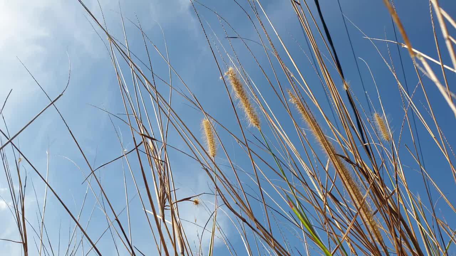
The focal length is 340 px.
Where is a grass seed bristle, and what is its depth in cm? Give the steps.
Pixel: (243, 98)
Edge pixels: (228, 68), (258, 129)
Size in the image = sqrt((258 - 228)^2 + (129 - 68)^2) = 68 px
Physical size: about 9.0 cm
Depth = focal length * physical size / size in the image = 340 * 9.0 / 68 = 45.0 cm
